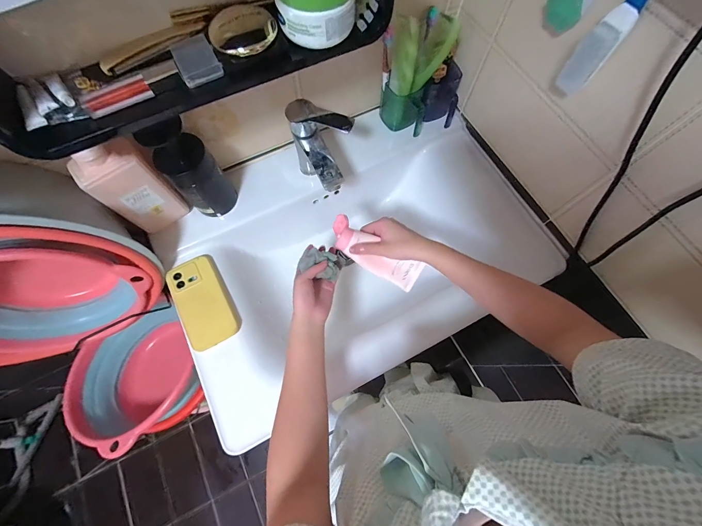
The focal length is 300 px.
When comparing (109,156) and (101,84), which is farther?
(109,156)

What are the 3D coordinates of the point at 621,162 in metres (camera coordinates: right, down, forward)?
(0.373, -0.138, 0.411)

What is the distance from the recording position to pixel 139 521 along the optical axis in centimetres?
125.4

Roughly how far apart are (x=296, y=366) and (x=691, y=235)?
55.5 centimetres

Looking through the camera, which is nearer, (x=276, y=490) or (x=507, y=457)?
(x=507, y=457)

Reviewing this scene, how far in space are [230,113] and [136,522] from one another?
5.528 feet

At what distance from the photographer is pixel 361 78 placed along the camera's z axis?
682 millimetres

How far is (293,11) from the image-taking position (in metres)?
0.333

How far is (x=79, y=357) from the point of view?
0.789 meters

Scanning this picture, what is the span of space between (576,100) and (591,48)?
7.7cm

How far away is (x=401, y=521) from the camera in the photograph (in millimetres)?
227

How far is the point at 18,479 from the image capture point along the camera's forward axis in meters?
1.254

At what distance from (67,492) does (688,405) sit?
1948mm

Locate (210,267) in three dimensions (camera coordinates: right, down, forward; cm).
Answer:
(-27.0, 0.9, 57.6)

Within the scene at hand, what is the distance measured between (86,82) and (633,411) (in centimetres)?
61.8

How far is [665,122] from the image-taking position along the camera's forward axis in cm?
36.0

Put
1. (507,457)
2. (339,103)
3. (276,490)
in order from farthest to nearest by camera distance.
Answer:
(339,103), (276,490), (507,457)

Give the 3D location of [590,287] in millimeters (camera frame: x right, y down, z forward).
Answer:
(451, 46, 563)

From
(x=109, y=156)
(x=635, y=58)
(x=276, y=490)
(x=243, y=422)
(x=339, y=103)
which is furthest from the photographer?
(x=339, y=103)

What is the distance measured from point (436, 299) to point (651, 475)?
407 mm

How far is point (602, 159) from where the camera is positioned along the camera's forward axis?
446 millimetres

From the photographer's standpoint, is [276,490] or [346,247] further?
[346,247]

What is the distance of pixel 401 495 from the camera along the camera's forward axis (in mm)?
251
